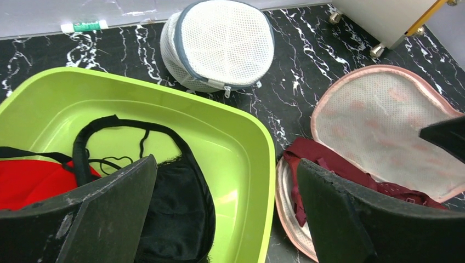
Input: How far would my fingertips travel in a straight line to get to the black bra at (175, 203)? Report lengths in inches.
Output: 7.7in from the fingertips.
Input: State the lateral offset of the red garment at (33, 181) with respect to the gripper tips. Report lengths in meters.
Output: Roughly 0.235m left.
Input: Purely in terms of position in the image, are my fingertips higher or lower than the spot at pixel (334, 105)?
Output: The fingertips are lower in the image.
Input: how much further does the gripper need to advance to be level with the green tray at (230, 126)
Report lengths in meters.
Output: 0.161m from the fingertips.
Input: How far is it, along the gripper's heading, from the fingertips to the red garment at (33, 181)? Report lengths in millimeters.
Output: 55mm more.
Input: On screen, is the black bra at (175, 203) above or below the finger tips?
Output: The black bra at (175, 203) appears below the finger tips in the picture.
